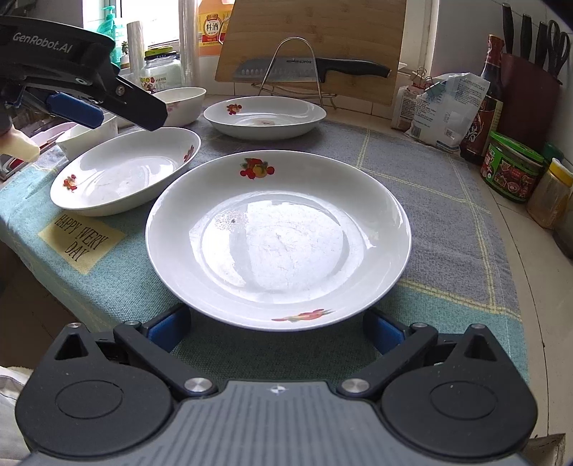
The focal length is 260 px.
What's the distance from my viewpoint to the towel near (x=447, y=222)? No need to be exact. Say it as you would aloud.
twenty-three centimetres
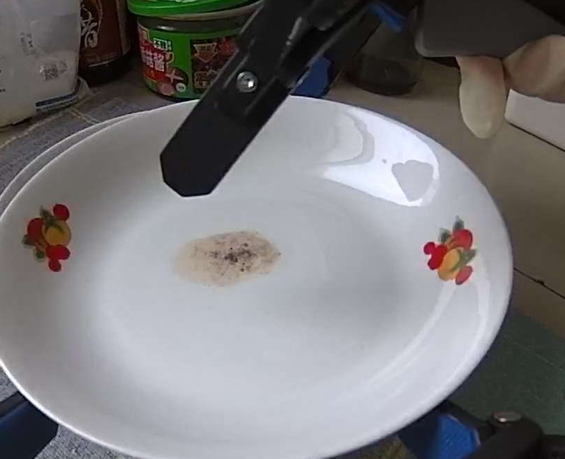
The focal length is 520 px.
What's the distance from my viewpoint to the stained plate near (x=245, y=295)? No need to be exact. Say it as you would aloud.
seventeen centimetres
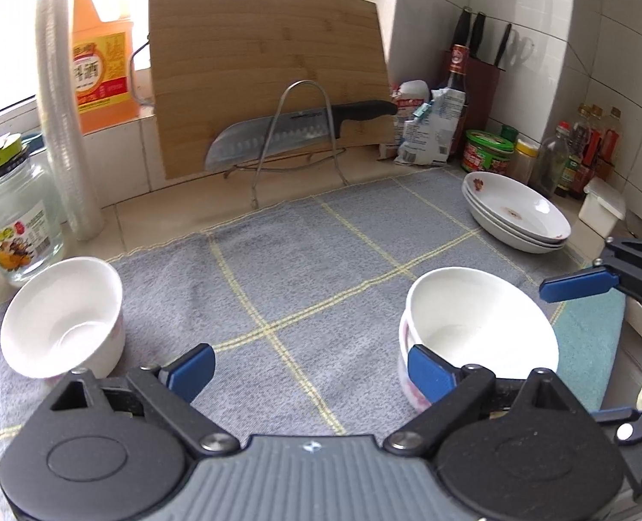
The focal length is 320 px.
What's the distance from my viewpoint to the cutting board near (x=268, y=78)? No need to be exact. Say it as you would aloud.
thirty-four centimetres
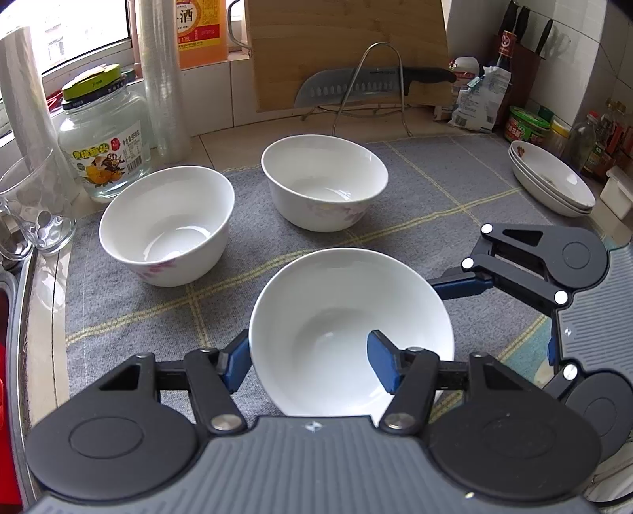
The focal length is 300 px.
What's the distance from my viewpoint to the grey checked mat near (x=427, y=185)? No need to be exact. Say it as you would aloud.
thirty-three centimetres
